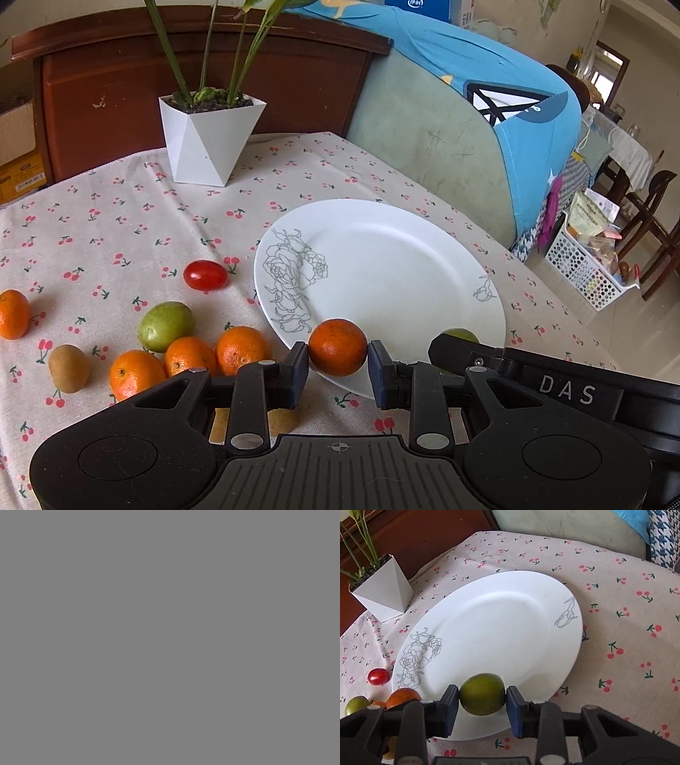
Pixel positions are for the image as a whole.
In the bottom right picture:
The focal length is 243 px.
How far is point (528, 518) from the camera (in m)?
0.407
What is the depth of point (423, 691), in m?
0.228
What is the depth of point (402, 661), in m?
0.266
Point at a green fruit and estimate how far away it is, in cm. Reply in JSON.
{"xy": [481, 694], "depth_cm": 13.7}
